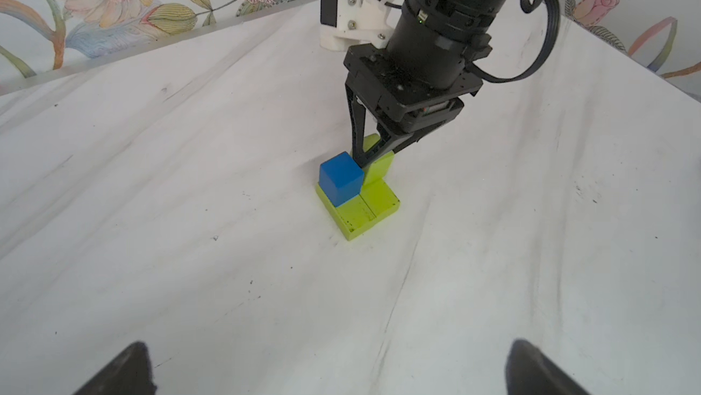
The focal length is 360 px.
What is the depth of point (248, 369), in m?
0.270
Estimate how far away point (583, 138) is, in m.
0.429
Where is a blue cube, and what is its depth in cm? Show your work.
Location: (341, 180)
Opposite edges: (330, 159), (352, 198)
Size in the image = sqrt((352 - 330)**2 + (198 - 159)**2) = 45 px
Real size ~ 3.9 cm
Depth = focal length * real size / size in the image = 360 * 3.9 / 45 = 31.2 cm
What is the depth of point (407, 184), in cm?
37.6
